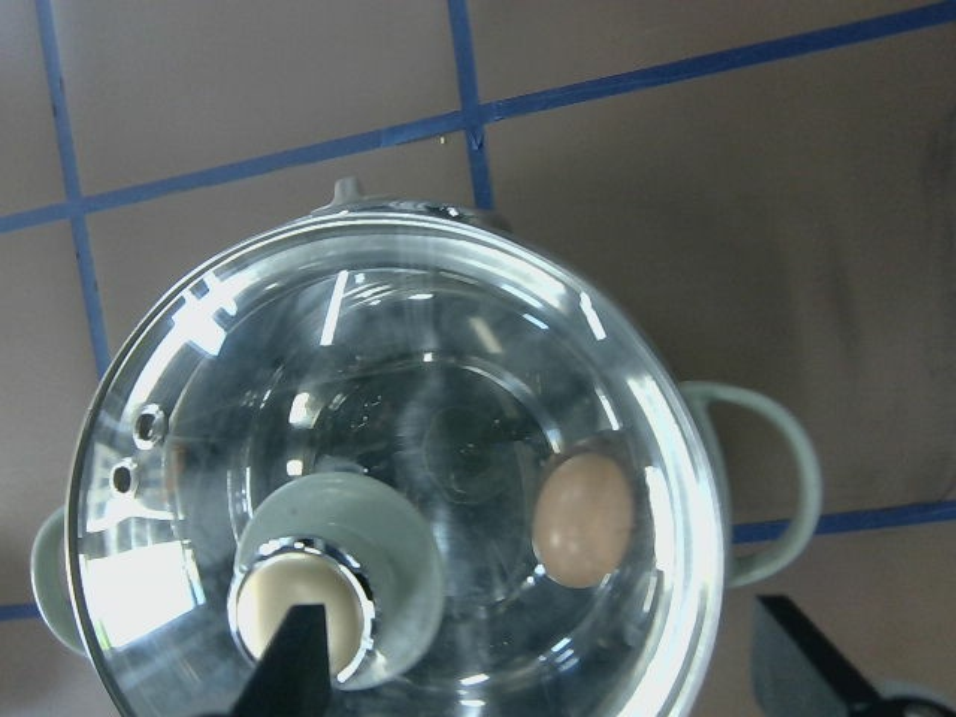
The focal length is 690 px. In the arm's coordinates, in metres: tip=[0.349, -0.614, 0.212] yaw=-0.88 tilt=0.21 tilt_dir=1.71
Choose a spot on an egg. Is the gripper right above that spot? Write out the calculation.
Egg: at (583, 526)
Spot straight below the gripper: (568, 505)
Gap right in the image ≈ 0.005 m
Gap up in the image ≈ -0.008 m
Image right, in the arm's axes = (cos(yaw), sin(yaw)) = (cos(-0.88), sin(-0.88)) = (0.637, -0.771)
Image up, in the arm's axes = (-sin(yaw), cos(yaw)) = (0.771, 0.637)
Move = gap right × image right + gap up × image up = 0.005 × (0.637, -0.771) + (-0.008) × (0.771, 0.637) = (-0.003, -0.009) m
New position = tip + move = (0.349, -0.614) + (-0.003, -0.009) = (0.346, -0.623) m
Distance to move = √((-0.003)² + (-0.009)²) = 0.009 m
Lined up (within 0.02 m)? 0.009 < 0.02, so yes
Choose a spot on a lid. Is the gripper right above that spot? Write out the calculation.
Lid: at (480, 441)
Spot straight below the gripper: (568, 505)
Gap right in the image ≈ -0.041 m
Gap up in the image ≈ 0.024 m
Image right, in the arm's axes = (cos(yaw), sin(yaw)) = (cos(-0.88), sin(-0.88)) = (0.637, -0.771)
Image up, in the arm's axes = (-sin(yaw), cos(yaw)) = (0.771, 0.637)
Move = gap right × image right + gap up × image up = -0.041 × (0.637, -0.771) + 0.024 × (0.771, 0.637) = (-0.008, 0.047) m
New position = tip + move = (0.349, -0.614) + (-0.008, 0.047) = (0.341, -0.567) m
Distance to move = √((-0.008)² + 0.047²) = 0.048 m
Lined up (within 0.02 m)? 0.048 ≥ 0.02, so no
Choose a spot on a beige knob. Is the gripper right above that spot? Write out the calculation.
Beige knob: at (284, 581)
Spot straight below the gripper: (568, 505)
Gap right in the image ≈ -0.070 m
Gap up in the image ≈ 0.000 m
Image right, in the arm's axes = (cos(yaw), sin(yaw)) = (cos(-0.88), sin(-0.88)) = (0.637, -0.771)
Image up, in the arm's axes = (-sin(yaw), cos(yaw)) = (0.771, 0.637)
Move = gap right × image right + gap up × image up = -0.070 × (0.637, -0.771) + 0.000 × (0.771, 0.637) = (-0.045, 0.054) m
New position = tip + move = (0.349, -0.614) + (-0.045, 0.054) = (0.304, -0.560) m
Distance to move = √((-0.045)² + 0.054²) = 0.070 m
Lined up (within 0.02 m)? 0.070 ≥ 0.02, so no
